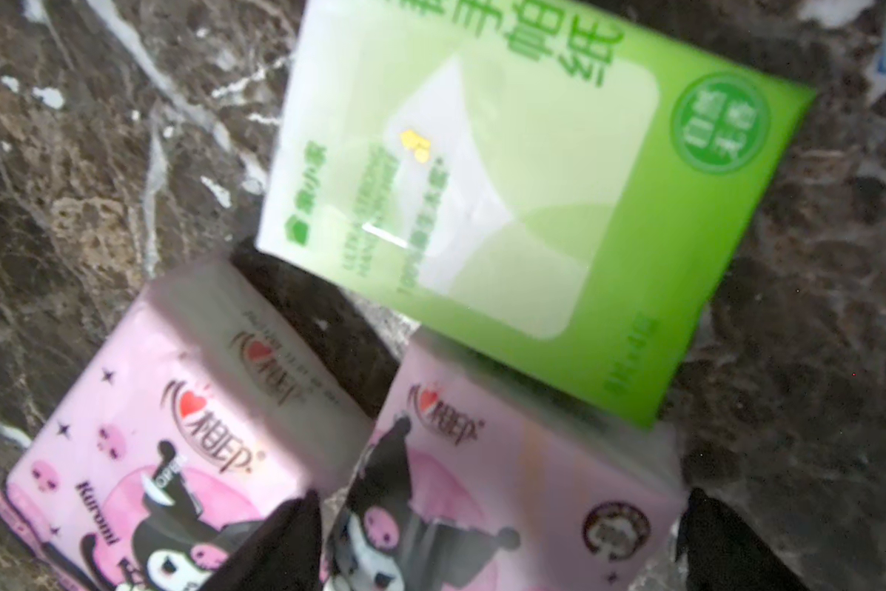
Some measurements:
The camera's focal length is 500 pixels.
pointing line of jaws within 4 centimeters of the green pack @ x=522, y=164
Options: No | Yes
No

lateral offset of the pink pack @ x=485, y=452 from the gripper fingers?
left 0.2 centimeters

How far does the arm still need to advance before the fingertips are even with the green pack @ x=522, y=164?
0.6 centimeters

What's the z-distance of the pink pack @ x=485, y=452 from the camera?
Options: 5.6 centimeters | 12.3 centimeters | 8.3 centimeters
8.3 centimeters

